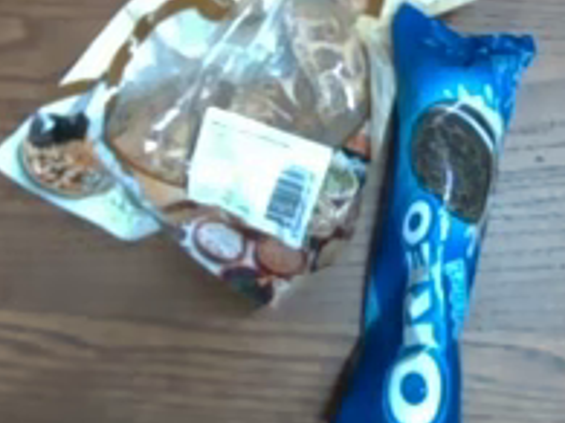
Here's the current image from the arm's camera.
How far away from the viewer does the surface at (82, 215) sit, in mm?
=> Roughly 385 mm.
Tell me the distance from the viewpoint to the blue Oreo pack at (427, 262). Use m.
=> Roughly 0.358 m.
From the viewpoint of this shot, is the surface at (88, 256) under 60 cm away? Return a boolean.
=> True
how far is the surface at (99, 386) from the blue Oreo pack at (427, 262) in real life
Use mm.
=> Roughly 148 mm.
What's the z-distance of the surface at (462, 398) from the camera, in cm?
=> Roughly 39.2 cm.
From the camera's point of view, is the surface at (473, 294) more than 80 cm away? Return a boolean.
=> False
